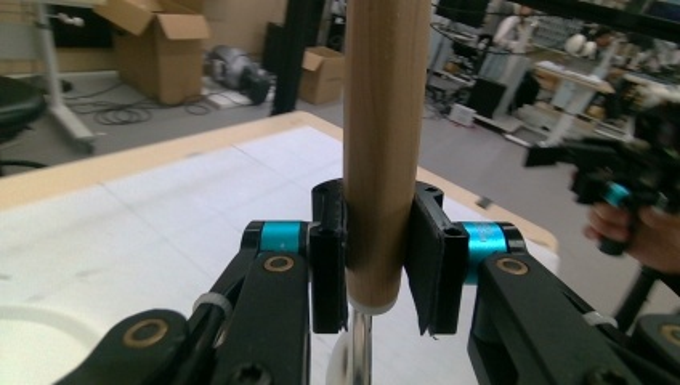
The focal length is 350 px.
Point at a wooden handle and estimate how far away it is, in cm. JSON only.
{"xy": [385, 52], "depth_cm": 7.9}
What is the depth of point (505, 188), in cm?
223.5
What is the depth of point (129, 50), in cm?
207.6
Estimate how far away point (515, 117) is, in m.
3.714
